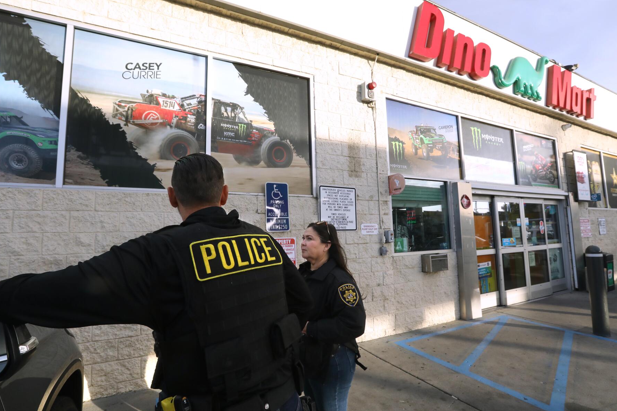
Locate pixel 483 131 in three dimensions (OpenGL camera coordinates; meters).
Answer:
(3.96, 1.67, -7.66)

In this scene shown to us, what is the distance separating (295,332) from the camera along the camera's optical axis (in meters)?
1.56

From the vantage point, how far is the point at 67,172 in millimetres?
3906

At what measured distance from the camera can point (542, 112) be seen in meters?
8.86

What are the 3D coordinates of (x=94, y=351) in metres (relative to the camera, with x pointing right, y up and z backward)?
(-2.34, -1.59, -3.73)

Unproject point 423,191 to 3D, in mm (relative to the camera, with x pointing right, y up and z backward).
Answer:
(2215, 269, -6545)

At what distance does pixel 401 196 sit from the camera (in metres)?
6.22

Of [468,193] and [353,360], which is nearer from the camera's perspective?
[353,360]

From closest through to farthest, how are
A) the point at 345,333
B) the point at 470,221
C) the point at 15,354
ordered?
the point at 15,354, the point at 345,333, the point at 470,221

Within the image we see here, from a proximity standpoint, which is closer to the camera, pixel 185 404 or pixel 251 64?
pixel 185 404

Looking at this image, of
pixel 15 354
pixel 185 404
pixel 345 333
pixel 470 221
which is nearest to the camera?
pixel 185 404

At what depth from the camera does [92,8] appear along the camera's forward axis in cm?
416

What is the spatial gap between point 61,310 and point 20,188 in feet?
11.1

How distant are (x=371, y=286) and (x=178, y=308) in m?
4.57

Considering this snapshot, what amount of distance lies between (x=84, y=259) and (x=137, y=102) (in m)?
2.02

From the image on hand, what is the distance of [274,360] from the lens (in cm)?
146

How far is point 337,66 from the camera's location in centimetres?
581

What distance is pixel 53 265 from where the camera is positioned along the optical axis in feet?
12.2

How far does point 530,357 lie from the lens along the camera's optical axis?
449 cm

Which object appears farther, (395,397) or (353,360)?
(395,397)

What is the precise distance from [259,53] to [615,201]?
40.0 feet

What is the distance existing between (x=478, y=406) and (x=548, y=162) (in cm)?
792

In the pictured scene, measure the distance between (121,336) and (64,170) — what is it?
6.52 ft
